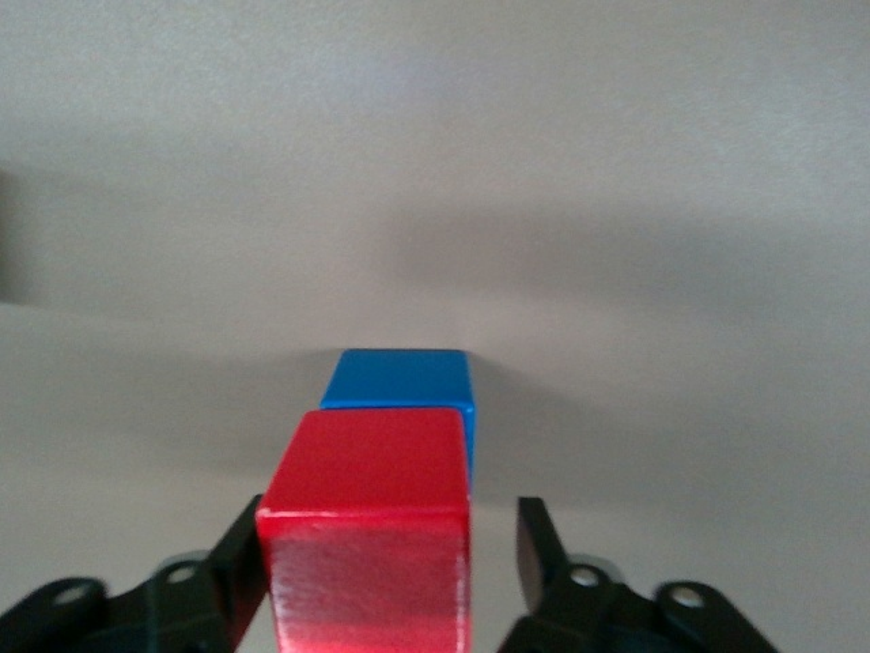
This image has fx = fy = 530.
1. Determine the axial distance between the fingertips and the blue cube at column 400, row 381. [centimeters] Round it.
approximately 2 cm
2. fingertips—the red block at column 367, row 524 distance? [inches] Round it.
approximately 2 in
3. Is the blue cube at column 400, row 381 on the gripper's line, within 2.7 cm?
nope
